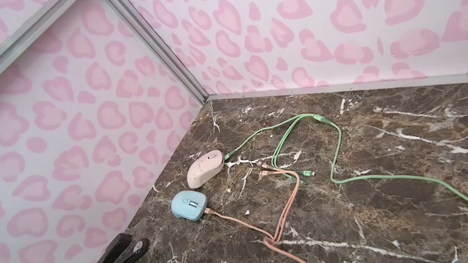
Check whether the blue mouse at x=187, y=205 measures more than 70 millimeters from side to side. no
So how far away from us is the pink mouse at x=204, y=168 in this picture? 601 millimeters
